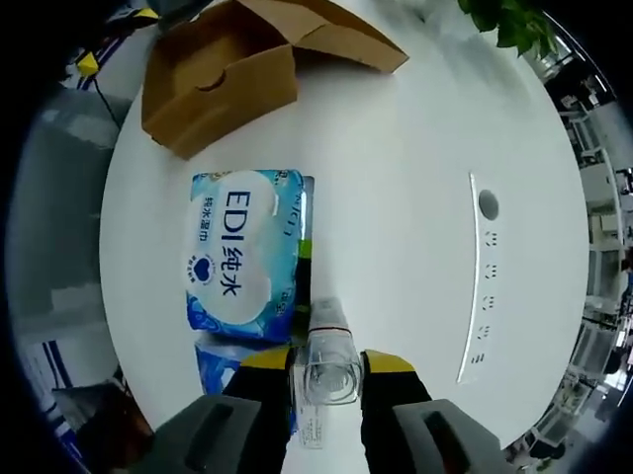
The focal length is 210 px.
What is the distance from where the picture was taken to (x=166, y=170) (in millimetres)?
190

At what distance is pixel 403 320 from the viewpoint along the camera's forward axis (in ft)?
0.677

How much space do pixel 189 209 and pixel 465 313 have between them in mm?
306

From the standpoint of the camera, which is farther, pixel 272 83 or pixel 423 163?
pixel 423 163

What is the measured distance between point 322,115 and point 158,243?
0.245 metres

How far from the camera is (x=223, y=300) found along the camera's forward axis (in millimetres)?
129

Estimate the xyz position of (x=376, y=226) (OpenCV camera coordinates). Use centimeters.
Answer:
(4.9, -2.7, 20.3)

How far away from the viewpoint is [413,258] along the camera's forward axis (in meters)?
0.205

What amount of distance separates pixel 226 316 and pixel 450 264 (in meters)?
0.226

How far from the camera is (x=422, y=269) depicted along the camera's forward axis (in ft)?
0.676

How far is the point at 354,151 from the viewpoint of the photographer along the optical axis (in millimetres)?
200

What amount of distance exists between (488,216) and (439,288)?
12.0cm

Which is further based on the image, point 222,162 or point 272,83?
point 222,162

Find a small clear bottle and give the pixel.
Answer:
[328, 361]

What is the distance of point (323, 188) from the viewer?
20.0cm

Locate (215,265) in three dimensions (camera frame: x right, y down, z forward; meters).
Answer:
(-0.077, 0.008, 0.130)

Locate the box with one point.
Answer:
[223,69]

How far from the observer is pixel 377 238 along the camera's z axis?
0.667ft
